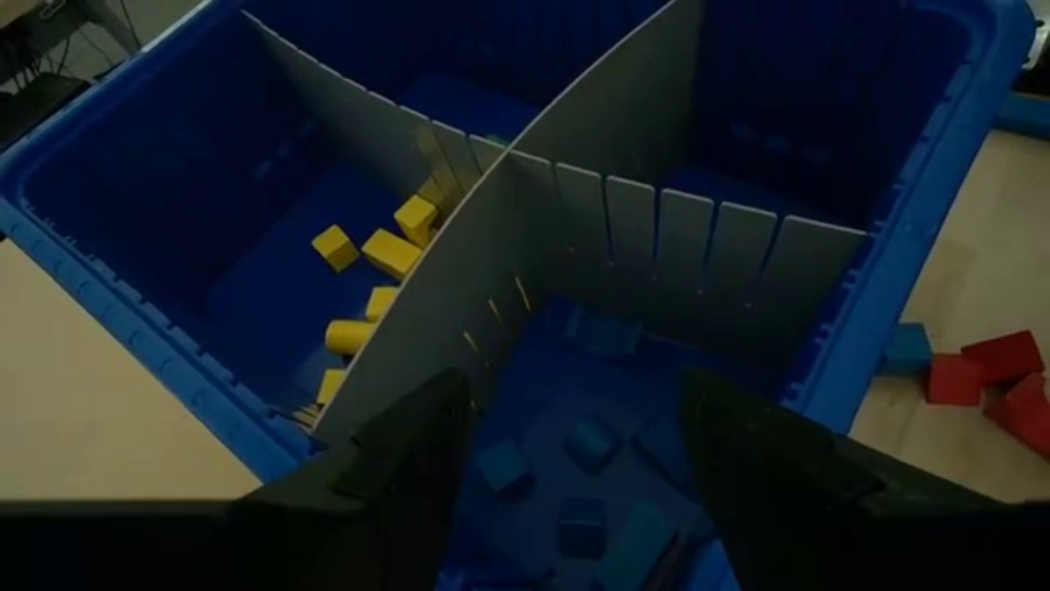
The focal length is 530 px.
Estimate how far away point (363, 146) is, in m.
0.504
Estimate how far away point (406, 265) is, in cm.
50.1
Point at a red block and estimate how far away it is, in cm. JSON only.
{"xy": [1008, 355], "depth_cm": 36.5}
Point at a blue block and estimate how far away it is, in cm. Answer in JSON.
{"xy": [581, 514], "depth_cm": 37.6}
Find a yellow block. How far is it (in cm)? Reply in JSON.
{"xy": [333, 245], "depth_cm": 52.7}
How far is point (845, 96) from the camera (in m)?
0.378
